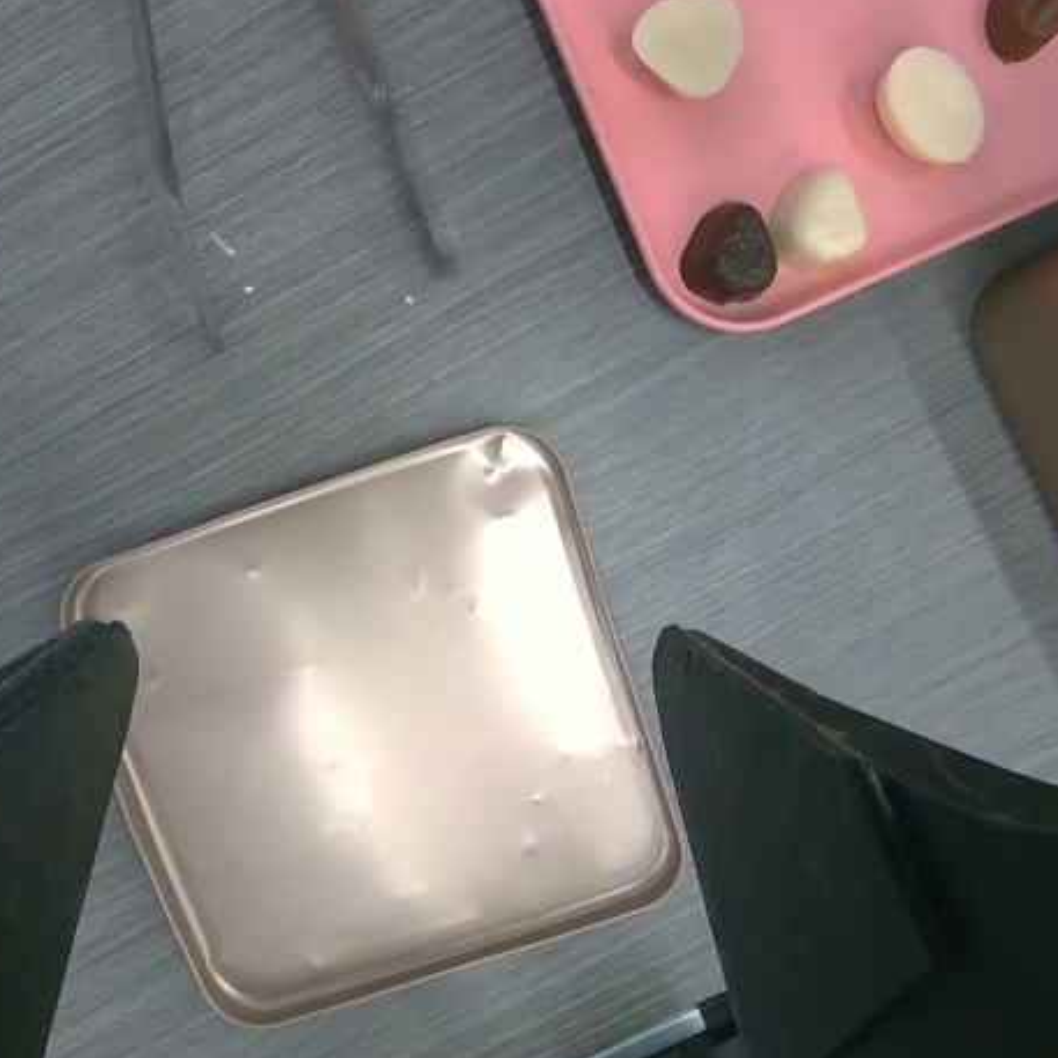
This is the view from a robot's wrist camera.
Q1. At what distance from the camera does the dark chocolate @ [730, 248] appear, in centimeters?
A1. Approx. 29.5 cm

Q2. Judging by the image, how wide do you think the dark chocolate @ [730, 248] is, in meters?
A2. Approx. 0.029 m

